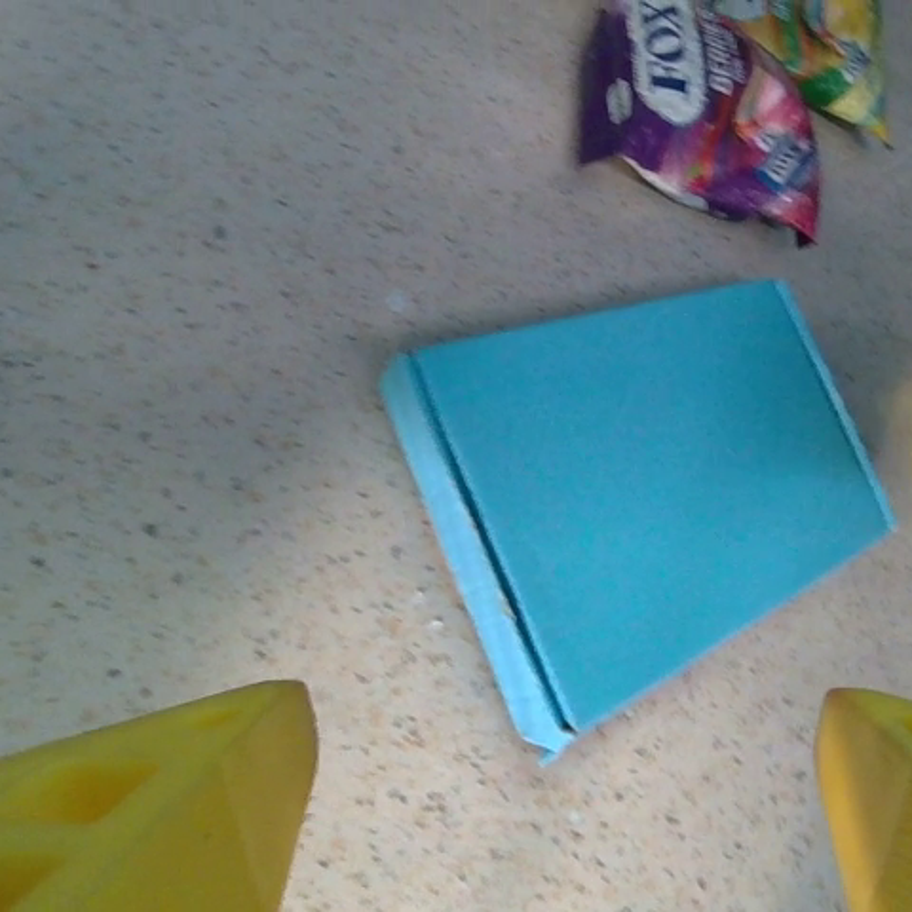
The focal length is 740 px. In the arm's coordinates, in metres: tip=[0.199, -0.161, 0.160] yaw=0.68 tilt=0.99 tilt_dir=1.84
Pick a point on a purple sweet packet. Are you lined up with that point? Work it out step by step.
Purple sweet packet: pixel (683, 99)
Spot straight below the gripper: (295, 743)
Gap right in the picture ≈ 0.123 m
Gap up in the picture ≈ 0.278 m
Picture right, in the arm's axes = (cos(yaw), sin(yaw)) = (cos(0.68), sin(0.68)) = (0.778, 0.629)
Picture up, in the arm's axes = (-sin(yaw), cos(yaw)) = (-0.629, 0.778)
Move = gap right × picture right + gap up × picture up = 0.123 × (0.778, 0.629) + 0.278 × (-0.629, 0.778) = (-0.079, 0.294) m
Target = tip + move = (0.199, -0.161) + (-0.079, 0.294) = (0.120, 0.133) m
Distance to move = √((-0.079)² + 0.294²) = 0.304 m
Lined up (within 0.02 m)? 0.304 ≥ 0.02, so no
